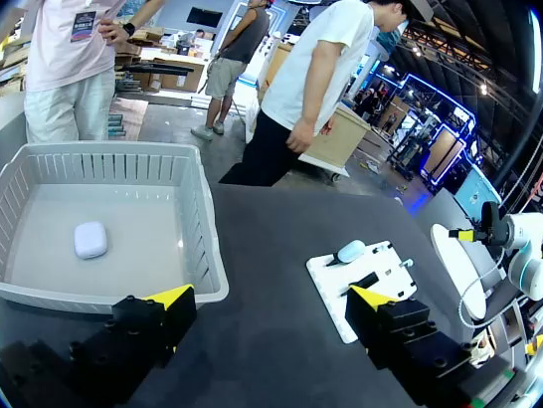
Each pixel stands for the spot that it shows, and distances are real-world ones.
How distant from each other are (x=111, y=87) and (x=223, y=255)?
71.8 centimetres

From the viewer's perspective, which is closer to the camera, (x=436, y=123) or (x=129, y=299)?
(x=129, y=299)

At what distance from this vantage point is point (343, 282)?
12.88 inches

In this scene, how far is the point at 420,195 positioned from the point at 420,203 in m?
0.623

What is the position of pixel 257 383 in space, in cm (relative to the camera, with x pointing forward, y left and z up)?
(16.7, 1.6, -19.7)

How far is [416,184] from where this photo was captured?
14.692ft

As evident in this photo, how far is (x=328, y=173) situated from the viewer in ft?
7.896

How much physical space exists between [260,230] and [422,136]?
19.998 ft

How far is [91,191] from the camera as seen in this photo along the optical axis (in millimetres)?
245

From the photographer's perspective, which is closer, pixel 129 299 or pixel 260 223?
pixel 129 299

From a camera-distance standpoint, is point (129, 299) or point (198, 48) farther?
point (198, 48)

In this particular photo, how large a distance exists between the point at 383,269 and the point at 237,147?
186.3 cm

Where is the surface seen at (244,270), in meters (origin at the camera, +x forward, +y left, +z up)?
(0.276, 0.037, -0.090)

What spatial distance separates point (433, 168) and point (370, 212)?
5785mm

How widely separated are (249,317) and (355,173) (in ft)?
9.576

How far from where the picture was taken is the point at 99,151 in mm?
234

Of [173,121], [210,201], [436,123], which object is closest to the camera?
[210,201]

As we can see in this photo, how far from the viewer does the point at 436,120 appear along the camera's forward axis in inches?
161.77

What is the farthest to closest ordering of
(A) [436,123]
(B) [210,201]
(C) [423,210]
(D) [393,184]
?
(A) [436,123]
(D) [393,184]
(C) [423,210]
(B) [210,201]

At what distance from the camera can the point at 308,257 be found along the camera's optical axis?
34.7 centimetres

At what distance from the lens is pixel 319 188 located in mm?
2059

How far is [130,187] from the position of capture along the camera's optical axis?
29.1cm

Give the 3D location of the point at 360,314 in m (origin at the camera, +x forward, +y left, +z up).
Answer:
(0.082, -0.042, -0.052)
